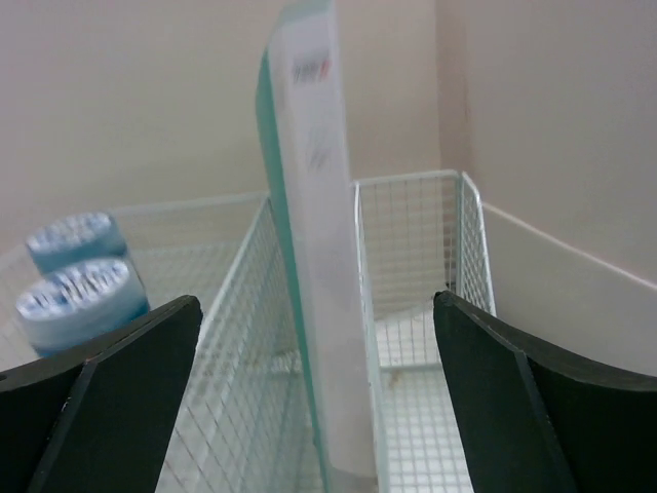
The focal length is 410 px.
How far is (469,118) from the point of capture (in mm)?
513

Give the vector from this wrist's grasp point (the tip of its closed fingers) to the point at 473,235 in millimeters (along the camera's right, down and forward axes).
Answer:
(124, -31, 188)

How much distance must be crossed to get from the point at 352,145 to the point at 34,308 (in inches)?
14.74

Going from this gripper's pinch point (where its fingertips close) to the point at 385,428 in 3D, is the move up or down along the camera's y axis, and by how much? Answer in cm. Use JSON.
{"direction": "down", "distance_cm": 17.3}

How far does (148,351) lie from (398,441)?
37.8 centimetres

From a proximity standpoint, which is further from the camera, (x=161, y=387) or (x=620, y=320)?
(x=620, y=320)

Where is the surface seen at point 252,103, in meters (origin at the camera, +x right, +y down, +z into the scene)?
(-0.085, -0.158, 0.437)

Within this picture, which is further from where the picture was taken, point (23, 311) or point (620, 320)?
point (620, 320)

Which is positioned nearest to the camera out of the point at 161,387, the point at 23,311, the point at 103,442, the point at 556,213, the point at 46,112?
the point at 103,442

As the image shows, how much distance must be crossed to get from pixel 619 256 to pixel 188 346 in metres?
0.395

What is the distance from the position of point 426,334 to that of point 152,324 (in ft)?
1.588

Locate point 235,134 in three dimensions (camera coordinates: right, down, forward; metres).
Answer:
(-0.104, -0.127, 0.445)

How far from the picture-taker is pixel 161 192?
44.1 cm

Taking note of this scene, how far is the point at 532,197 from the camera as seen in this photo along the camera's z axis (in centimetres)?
45.7

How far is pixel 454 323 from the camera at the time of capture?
126 mm

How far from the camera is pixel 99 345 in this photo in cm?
9.5

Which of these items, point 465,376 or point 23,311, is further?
point 23,311

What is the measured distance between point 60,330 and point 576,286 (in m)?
0.461

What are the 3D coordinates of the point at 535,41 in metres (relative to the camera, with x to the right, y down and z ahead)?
(0.197, -0.200, 0.386)

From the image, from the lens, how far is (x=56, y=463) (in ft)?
0.236

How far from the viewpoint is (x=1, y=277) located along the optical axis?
0.417m

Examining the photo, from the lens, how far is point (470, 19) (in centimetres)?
45.3

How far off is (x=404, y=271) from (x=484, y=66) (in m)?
0.274

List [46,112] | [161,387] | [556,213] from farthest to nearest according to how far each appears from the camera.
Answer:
[556,213], [46,112], [161,387]

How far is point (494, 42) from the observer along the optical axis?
43.4cm

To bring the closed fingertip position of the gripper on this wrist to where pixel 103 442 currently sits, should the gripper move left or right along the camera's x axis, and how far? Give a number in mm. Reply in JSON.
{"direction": "left", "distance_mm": 43}

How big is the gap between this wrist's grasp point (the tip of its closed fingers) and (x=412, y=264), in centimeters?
43.9
